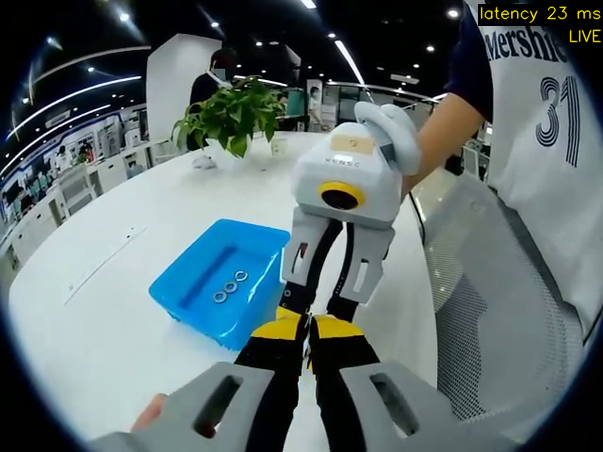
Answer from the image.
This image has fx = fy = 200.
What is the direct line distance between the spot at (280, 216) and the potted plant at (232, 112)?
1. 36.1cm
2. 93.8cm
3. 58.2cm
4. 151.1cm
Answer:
1
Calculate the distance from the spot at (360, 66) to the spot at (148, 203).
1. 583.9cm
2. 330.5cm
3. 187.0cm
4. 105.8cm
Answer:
1
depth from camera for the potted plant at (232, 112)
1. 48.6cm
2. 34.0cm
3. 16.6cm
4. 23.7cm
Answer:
1
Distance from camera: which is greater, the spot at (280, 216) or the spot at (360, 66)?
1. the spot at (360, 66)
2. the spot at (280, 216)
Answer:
1
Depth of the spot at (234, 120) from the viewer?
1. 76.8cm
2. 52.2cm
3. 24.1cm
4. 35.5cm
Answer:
2
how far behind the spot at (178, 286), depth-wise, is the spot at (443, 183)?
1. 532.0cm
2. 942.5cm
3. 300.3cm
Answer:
3
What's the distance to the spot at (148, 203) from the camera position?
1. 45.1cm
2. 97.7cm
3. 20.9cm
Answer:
1
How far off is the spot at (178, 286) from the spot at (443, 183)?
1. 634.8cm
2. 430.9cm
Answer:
2
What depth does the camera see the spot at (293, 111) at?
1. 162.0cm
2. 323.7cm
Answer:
1
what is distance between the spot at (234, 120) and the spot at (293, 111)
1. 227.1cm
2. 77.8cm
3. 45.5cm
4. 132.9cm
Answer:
4
